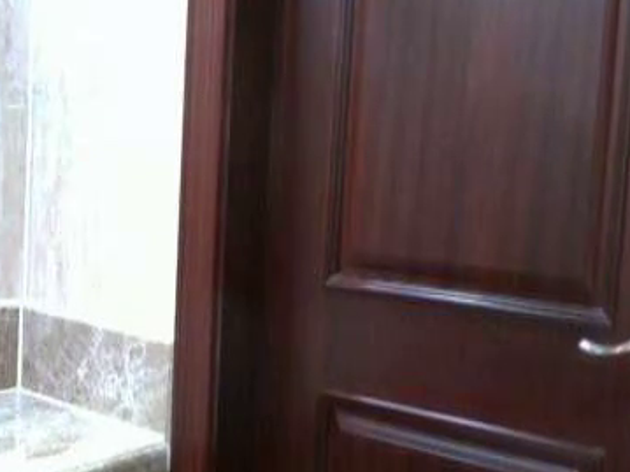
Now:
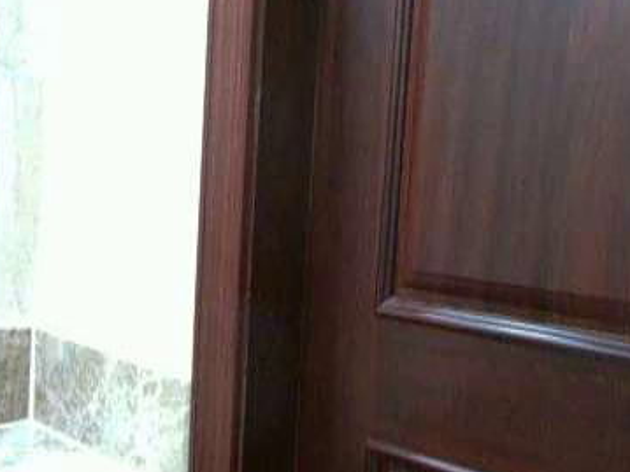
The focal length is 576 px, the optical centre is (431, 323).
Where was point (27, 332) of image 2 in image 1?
[15, 311]
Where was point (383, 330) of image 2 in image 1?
[330, 300]
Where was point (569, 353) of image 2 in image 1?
[472, 311]
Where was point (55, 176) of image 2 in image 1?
[39, 176]
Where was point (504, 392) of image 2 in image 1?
[425, 342]
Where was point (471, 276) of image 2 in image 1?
[399, 255]
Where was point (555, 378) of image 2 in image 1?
[462, 330]
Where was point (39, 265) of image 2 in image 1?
[25, 254]
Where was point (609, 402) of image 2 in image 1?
[500, 345]
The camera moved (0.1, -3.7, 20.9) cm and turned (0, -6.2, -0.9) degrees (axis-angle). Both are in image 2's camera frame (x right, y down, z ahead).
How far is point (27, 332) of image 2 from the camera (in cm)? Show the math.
In image 1: (15, 311)
Lens distortion: small
Without the rotation = (15, 311) rotated by (0, 6.2, 0.9) degrees = (104, 306)
Disparity in x = 104 - 27 = 77 px
Pixels from centre = 104 - 431 = -327 px
Depth = (focal length × move right - pixels from centre × move ahead) / disparity = (576 × 0.1 - (-327) × 20.9) / 77 = (57.6 - (-6834.3)) / 77 = 6891.9 / 77 = 89.5 cm
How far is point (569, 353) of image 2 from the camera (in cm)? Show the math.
In image 1: (472, 311)
Lens distortion: small, but non-square pixels can throw off triangulation
Depth ≈ 62.8 cm
